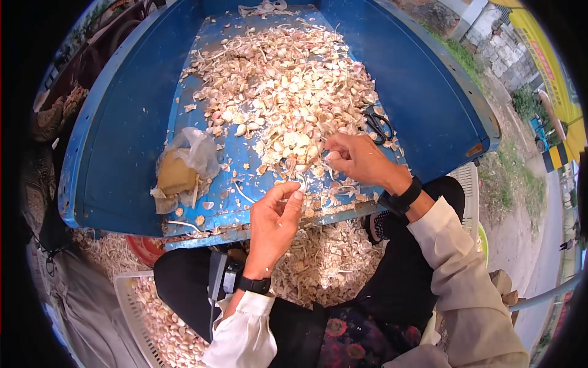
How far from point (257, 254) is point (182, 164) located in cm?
24.2

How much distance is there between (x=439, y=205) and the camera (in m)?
0.243

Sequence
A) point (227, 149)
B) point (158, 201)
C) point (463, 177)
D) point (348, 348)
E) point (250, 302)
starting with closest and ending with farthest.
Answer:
1. point (250, 302)
2. point (348, 348)
3. point (158, 201)
4. point (227, 149)
5. point (463, 177)

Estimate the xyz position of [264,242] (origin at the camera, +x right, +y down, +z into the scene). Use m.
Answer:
(-0.054, 0.063, 0.235)

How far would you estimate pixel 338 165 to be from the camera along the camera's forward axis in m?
0.333

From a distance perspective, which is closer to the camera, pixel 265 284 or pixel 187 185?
pixel 265 284

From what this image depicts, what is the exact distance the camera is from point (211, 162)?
34.1 cm

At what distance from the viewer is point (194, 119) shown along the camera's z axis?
0.399 meters

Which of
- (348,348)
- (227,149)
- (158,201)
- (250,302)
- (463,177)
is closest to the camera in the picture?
(250,302)

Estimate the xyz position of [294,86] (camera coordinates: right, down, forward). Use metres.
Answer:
(-0.030, -0.271, 0.421)

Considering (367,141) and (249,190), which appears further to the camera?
(249,190)

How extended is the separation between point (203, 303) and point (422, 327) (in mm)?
435

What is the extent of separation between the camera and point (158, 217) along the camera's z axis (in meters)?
0.310

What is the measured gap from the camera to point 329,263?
1.524 feet

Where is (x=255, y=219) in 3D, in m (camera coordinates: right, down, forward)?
(-0.069, 0.034, 0.249)

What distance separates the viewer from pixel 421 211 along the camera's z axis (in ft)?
0.828

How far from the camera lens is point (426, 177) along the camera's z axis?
368 millimetres

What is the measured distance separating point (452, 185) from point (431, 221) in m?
0.179

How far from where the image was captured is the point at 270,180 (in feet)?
1.241

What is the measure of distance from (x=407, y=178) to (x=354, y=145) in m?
0.101

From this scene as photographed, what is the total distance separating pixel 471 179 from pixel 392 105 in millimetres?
594

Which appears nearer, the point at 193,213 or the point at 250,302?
the point at 250,302

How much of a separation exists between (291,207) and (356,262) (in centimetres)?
36.6
